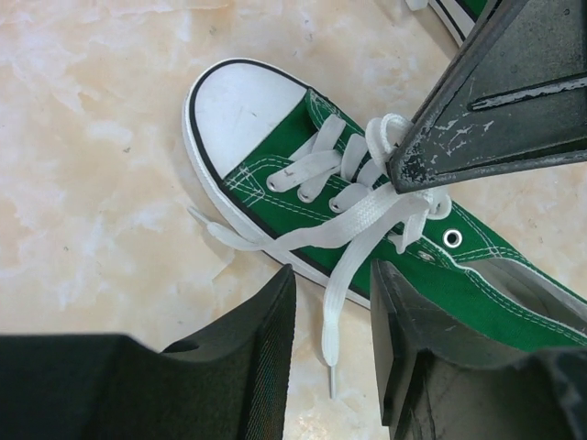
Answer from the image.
What's the difference between how far the point at 177,142 is and how far the point at 48,314 is from the camera? A rough figure will do. Answer: It's 3cm farther away.
Can you tell me whether the point at 359,159 or the point at 72,62 is closer to the camera? Answer: The point at 359,159, it seems.
Has the point at 358,35 got more than 20cm of space between it and the camera? (yes/no) Answer: yes
From this vantage point, how far off is the point at 422,313? A rough figure will do. Answer: Roughly 10cm.
How far is the green shoe @ 470,280 from where the picture was taken? A rough figure will do. Answer: Its depth is about 19cm.
What depth does the camera see the point at 202,102 at? A rough figure will do. Answer: Somewhere near 22cm.
